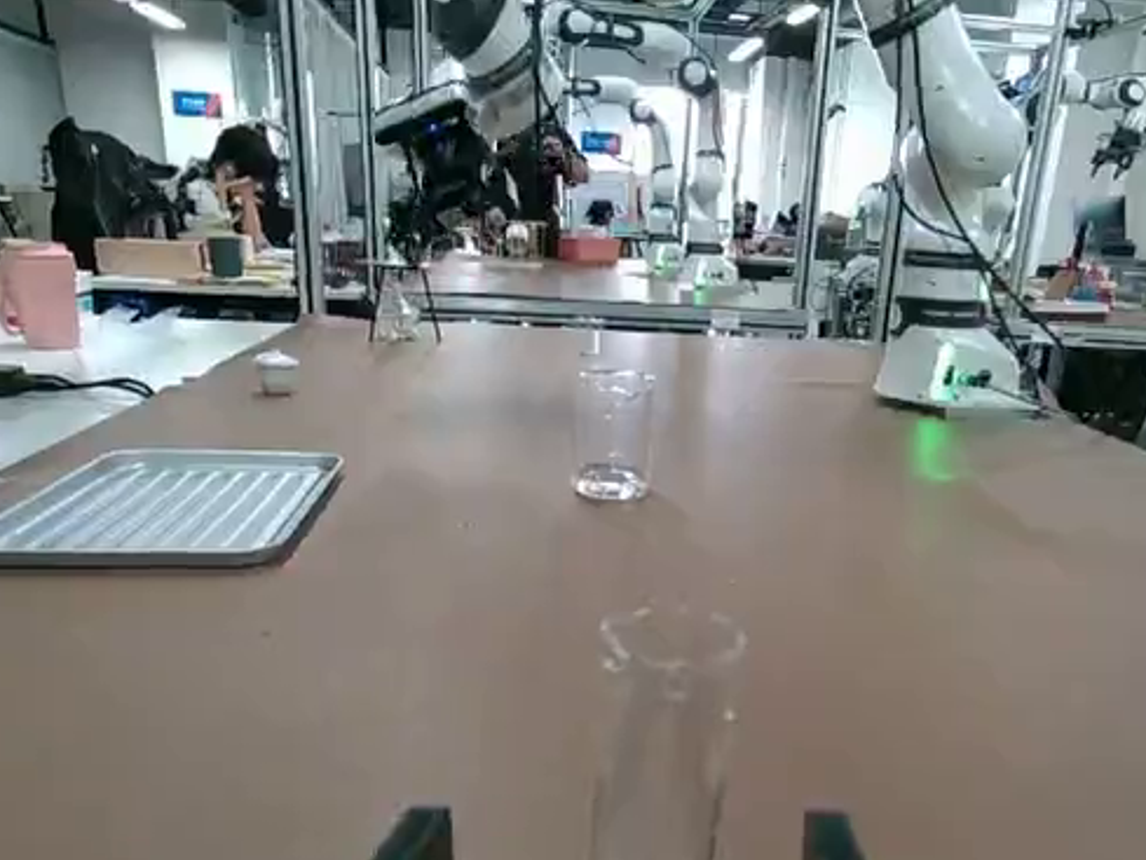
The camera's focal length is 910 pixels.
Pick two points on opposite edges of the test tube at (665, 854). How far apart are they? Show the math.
Real span ≈ 1.7 cm
Endpoints: (590, 850), (712, 858)
Span in the image = √((712 - 590)² + (858 - 850)²) = 122 px
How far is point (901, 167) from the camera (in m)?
1.202
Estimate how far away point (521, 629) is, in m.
0.526
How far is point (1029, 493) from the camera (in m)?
0.872
